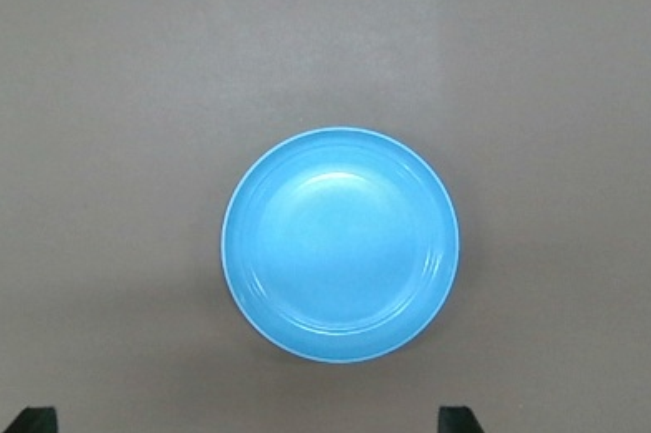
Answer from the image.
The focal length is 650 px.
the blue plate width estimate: 195 millimeters
